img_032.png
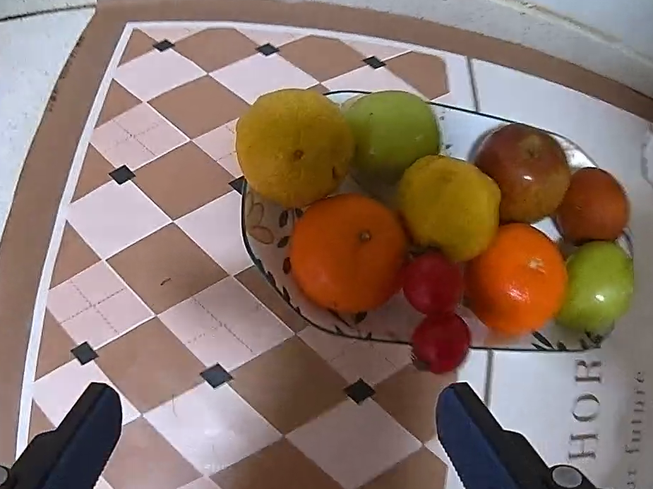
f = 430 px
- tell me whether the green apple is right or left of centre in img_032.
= right
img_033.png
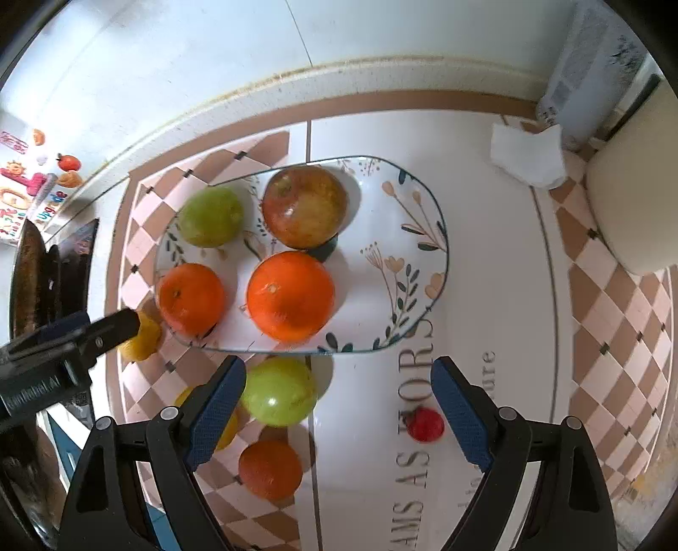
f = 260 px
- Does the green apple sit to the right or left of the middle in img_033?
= left
